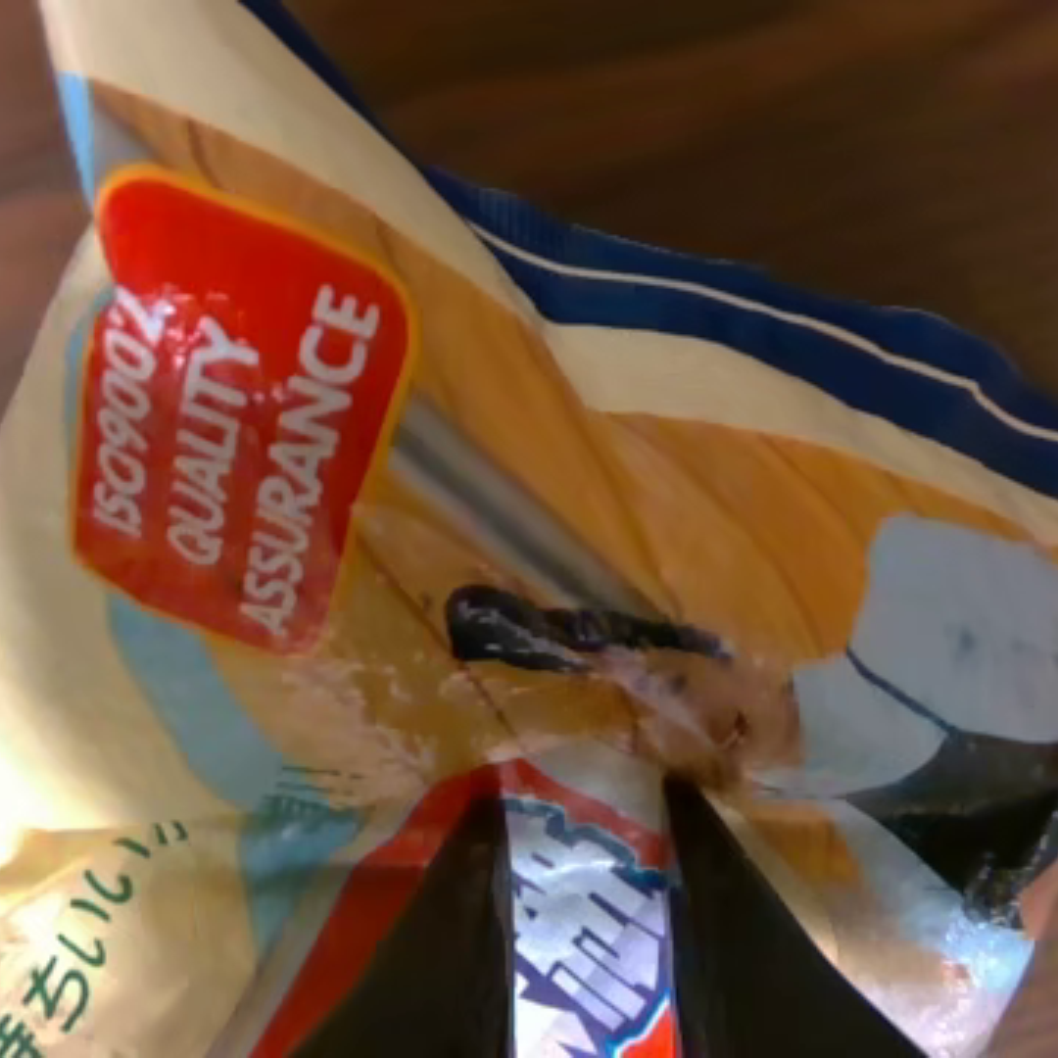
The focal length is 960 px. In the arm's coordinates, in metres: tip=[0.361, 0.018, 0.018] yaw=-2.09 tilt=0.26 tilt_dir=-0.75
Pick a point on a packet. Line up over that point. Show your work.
Packet: pixel (542, 642)
Spot straight below the gripper: (552, 866)
Error right in the picture ≈ -0.001 m
Error up in the picture ≈ 0.022 m
Picture right, in the arm's axes = (cos(yaw), sin(yaw)) = (cos(-2.09), sin(-2.09)) = (-0.496, -0.868)
Picture up, in the arm's axes = (-sin(yaw), cos(yaw)) = (0.868, -0.496)
Move = error right × picture right + error up × picture up = -0.001 × (-0.496, -0.868) + 0.022 × (0.868, -0.496) = (0.020, -0.010) m
Target = tip + move = (0.361, 0.018) + (0.020, -0.010) = (0.381, 0.008) m
Length of the move = √(0.020² + (-0.010)²) = 0.022 m
Lined up before the move (within 0.02 m)? 0.022 ≥ 0.02, so no
